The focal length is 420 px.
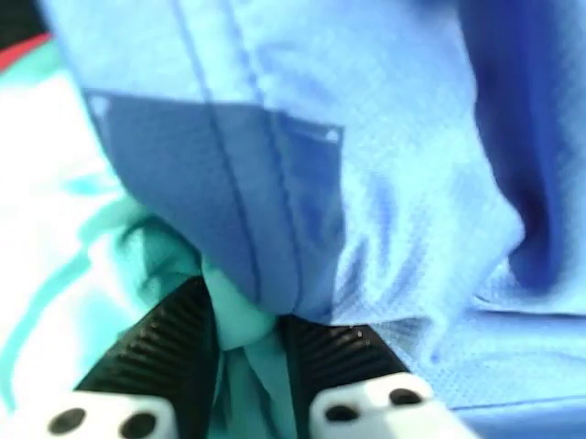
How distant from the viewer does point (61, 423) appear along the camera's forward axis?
0.238 ft

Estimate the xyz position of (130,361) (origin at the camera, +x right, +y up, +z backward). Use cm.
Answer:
(-3.2, -3.1, -8.8)

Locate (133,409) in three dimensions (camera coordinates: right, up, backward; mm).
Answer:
(-26, -35, -74)

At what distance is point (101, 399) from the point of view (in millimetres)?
76

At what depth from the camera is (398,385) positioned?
3.11 inches

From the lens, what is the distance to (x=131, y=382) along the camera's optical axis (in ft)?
0.270

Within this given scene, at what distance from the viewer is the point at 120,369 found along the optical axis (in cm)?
8.5

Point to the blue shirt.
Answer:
(366, 183)

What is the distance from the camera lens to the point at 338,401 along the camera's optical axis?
0.247 feet

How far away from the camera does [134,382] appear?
83 mm

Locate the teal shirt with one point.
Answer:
(83, 248)

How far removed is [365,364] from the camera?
3.47 inches
